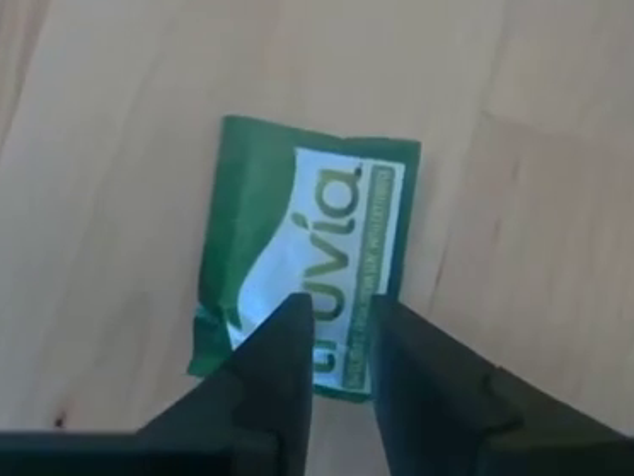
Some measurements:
the green packet @ (x=311, y=229) distance from lens: 109 mm
the surface at (x=379, y=188) depth value: 111 mm
point-to-point distance the surface at (x=529, y=2)–the green packet @ (x=311, y=229): 66 mm
more distant: the surface at (x=551, y=284) or the surface at (x=409, y=340): the surface at (x=551, y=284)
the surface at (x=529, y=2) depth estimate: 117 mm
measured depth of the surface at (x=256, y=253): 108 mm
